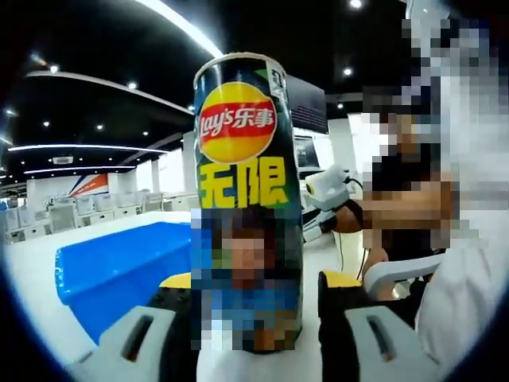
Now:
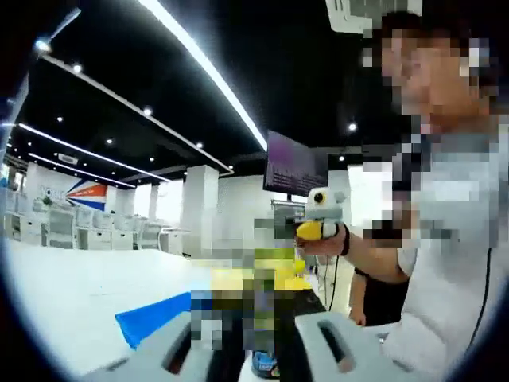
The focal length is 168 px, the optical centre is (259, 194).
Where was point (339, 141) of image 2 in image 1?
[337, 87]
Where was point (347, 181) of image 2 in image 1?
[349, 129]
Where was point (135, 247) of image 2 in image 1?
hidden
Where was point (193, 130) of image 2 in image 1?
[182, 93]
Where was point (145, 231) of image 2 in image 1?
[148, 203]
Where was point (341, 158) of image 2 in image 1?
[340, 106]
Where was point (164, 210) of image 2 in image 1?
[167, 182]
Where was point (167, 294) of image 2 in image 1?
hidden
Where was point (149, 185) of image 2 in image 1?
[149, 162]
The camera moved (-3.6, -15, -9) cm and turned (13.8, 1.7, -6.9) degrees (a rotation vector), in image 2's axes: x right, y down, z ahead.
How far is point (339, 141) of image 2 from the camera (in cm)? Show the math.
Same point in image 1: (337, 87)
Lens distortion: too large to triangulate
Depth ≈ 327.9 cm
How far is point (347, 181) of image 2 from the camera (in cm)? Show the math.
Same point in image 1: (349, 129)
Lens distortion: too large to triangulate
Depth ≈ 395.5 cm
